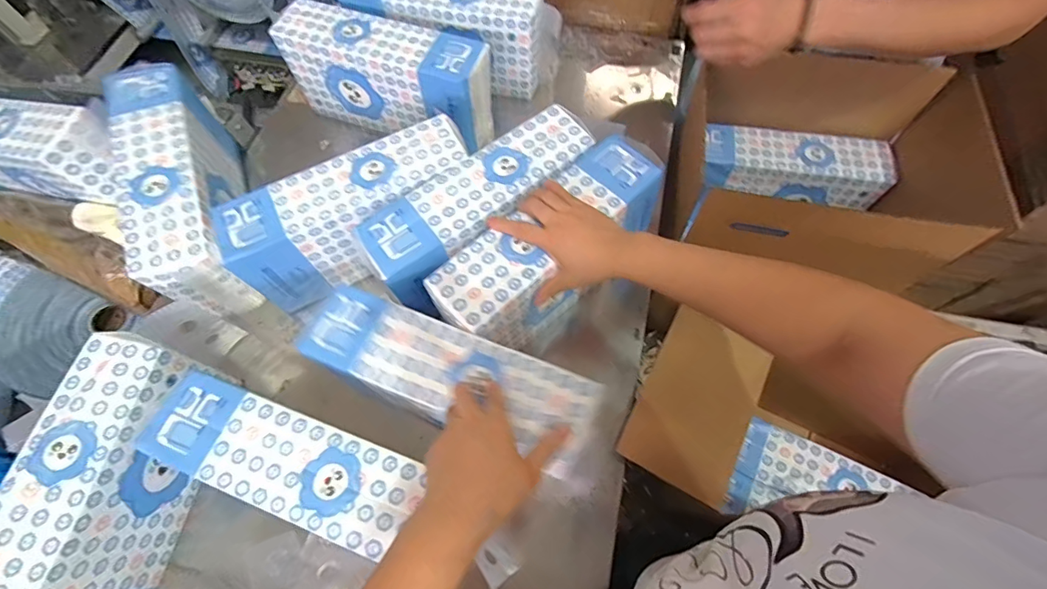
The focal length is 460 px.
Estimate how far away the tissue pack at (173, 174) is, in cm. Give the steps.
Edges: (170, 63), (209, 309)
Real size ≈ 34.8 cm
Size in the image = √((209 - 170)² + (309 - 63)²) = 249 px
Depth = focal length × real size / size in the image = 460 × 34.8 / 249 = 64.3 cm
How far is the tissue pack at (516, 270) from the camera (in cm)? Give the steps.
Edges: (456, 326), (659, 164)
Real size ≈ 34.0 cm
Size in the image = √((659 - 456)² + (326 - 164)²) = 260 px
Depth = focal length × real size / size in the image = 460 × 34.0 / 260 = 60.2 cm
